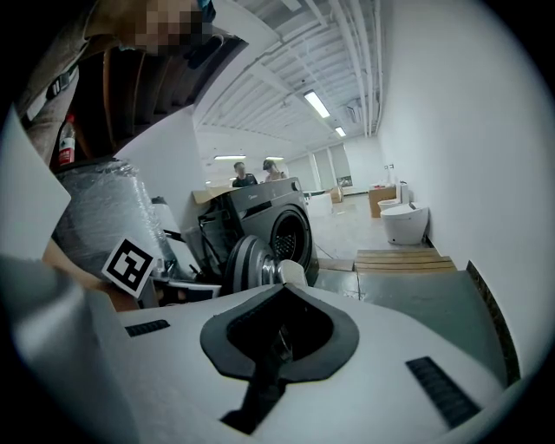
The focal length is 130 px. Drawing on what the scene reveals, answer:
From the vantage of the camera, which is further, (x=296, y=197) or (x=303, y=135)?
(x=303, y=135)

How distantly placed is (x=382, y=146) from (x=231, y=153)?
17.020 feet

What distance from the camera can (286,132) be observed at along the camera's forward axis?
362.2cm

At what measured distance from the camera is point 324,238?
2403mm

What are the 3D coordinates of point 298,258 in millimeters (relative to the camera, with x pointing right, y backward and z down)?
(103, -893, 257)

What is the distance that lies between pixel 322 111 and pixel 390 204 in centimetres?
229.8

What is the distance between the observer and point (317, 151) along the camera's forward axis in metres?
5.39

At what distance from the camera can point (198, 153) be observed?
5.184 ft

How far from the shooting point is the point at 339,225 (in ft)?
9.19

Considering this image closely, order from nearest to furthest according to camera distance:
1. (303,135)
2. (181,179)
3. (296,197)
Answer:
(296,197) < (181,179) < (303,135)

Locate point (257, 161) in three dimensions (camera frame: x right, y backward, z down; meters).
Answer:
(-1.162, -5.300, -2.608)

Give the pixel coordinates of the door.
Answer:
(247, 260)

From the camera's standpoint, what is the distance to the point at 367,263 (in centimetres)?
115.9

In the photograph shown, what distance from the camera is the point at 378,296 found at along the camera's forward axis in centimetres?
67.9

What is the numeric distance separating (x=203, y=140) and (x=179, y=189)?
2160 mm

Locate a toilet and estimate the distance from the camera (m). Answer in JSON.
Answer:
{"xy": [403, 222], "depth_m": 1.312}

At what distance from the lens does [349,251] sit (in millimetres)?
1754

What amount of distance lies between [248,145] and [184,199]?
3274 millimetres

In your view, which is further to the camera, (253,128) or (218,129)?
(253,128)
